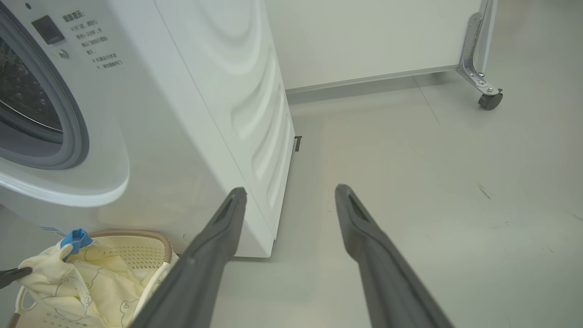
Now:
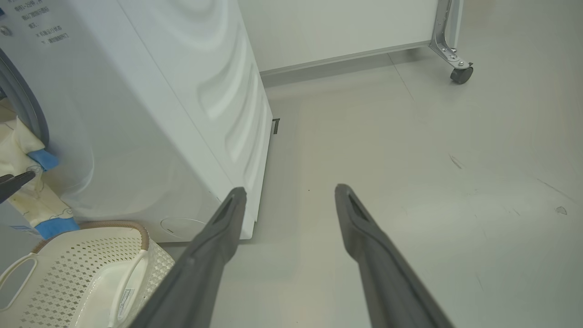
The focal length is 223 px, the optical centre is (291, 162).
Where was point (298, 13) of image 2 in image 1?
[325, 36]
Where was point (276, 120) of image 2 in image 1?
[298, 137]
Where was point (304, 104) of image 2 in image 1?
[326, 123]
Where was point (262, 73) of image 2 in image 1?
[288, 91]
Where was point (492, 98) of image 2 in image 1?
[523, 126]
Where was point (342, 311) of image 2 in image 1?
out of view
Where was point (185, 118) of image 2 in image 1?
[219, 139]
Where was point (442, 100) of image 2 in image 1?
[469, 126]
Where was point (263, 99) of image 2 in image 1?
[287, 118]
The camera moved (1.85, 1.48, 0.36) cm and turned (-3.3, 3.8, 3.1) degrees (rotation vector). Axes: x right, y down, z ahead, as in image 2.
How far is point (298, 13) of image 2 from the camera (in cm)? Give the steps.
Same point in image 1: (325, 36)
Lens distortion: small
Corrected for the turn = (325, 36) rotated by (3.3, -3.8, -3.1) degrees = (304, 18)
Shift in x = 304 - 298 = 6 px, too small to triangulate
Depth ~ 64.7 cm
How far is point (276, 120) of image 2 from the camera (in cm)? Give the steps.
Same point in image 1: (298, 137)
Lens distortion: small
Corrected for the turn = (298, 137) rotated by (3.3, -3.8, -3.1) degrees = (281, 124)
Shift in x = 281 - 276 = 5 px, too small to triangulate
Depth ~ 74.8 cm
